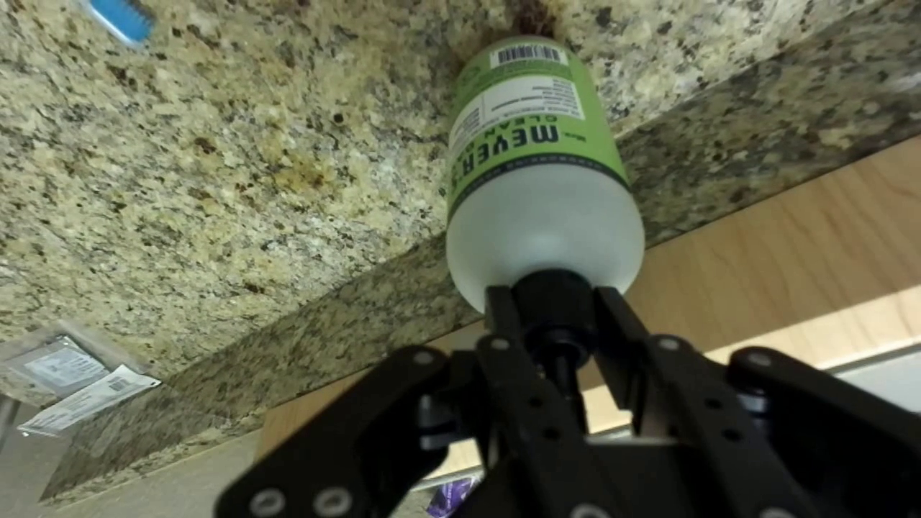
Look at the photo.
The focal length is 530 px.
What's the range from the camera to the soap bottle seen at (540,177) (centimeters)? About 16.3 centimeters.
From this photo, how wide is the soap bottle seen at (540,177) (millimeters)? About 59 millimeters.
